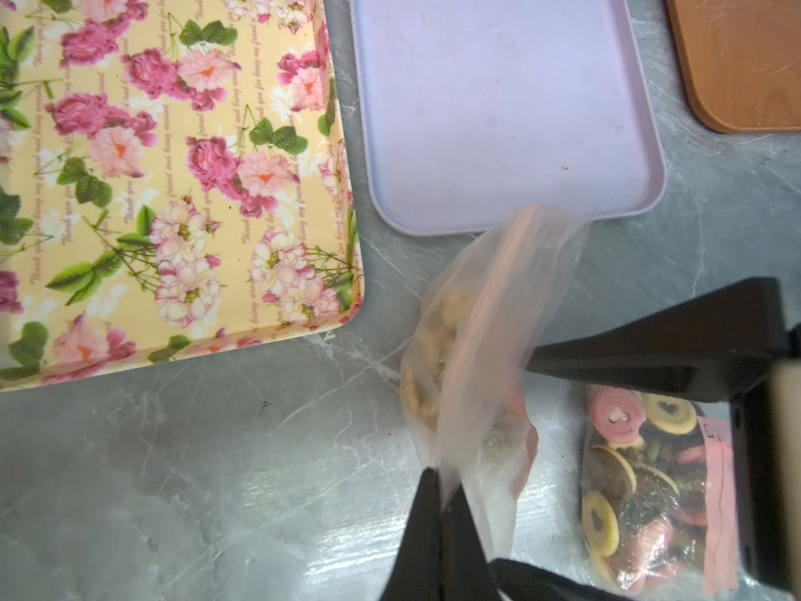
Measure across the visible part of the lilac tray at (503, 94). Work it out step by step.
Real span: about 22.4 cm
Opposite edges: (362, 120), (647, 93)
Span in pixels = sqrt((647 - 362)^2 + (120 - 93)^2) = 286 px
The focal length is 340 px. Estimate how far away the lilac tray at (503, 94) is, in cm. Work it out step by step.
Depth = focal length * real span / span in pixels = 340 * 22.4 / 286 = 26.6 cm
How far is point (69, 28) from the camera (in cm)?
22.2
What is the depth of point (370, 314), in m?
0.222
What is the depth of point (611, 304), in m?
0.246
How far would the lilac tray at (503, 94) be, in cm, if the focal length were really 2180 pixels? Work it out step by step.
Depth = focal length * real span / span in pixels = 2180 * 22.4 / 286 = 170.7 cm
